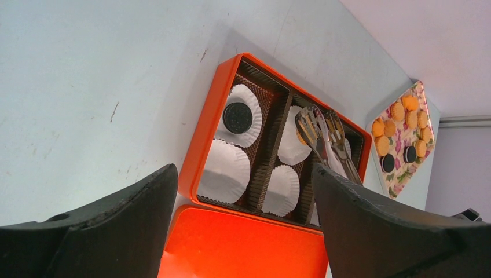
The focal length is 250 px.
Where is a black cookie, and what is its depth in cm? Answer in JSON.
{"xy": [237, 114], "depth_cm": 36.2}
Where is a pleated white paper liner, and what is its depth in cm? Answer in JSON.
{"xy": [224, 182], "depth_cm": 35.9}
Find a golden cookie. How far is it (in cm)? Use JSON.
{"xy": [383, 144], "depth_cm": 58.3}
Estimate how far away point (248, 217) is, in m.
0.34
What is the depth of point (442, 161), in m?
0.80
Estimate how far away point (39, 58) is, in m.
0.25
